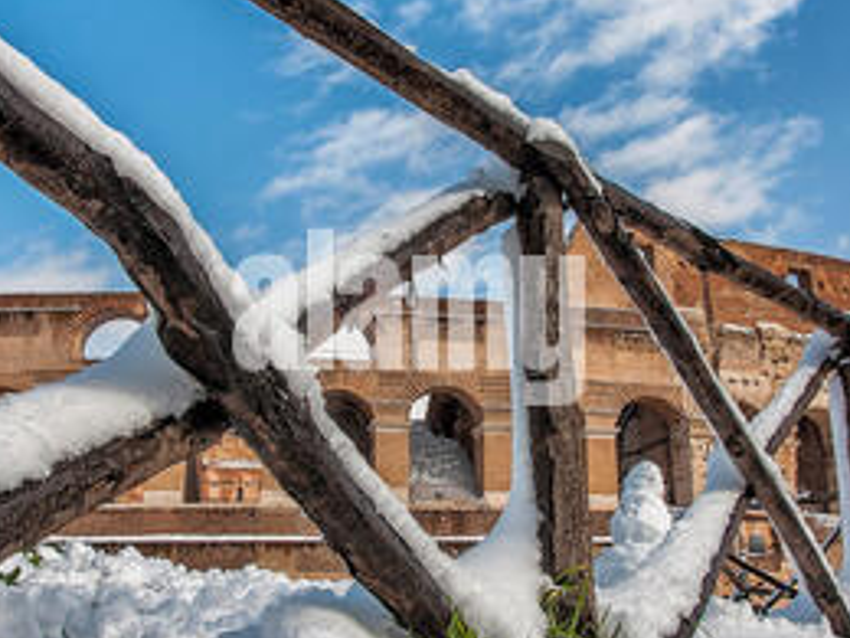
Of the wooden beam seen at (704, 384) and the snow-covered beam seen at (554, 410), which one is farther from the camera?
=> That would be the wooden beam.
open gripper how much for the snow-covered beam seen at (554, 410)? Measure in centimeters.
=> I'd say 11.6 centimeters.
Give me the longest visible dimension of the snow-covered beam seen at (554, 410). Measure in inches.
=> My estimate is 38.2 inches.
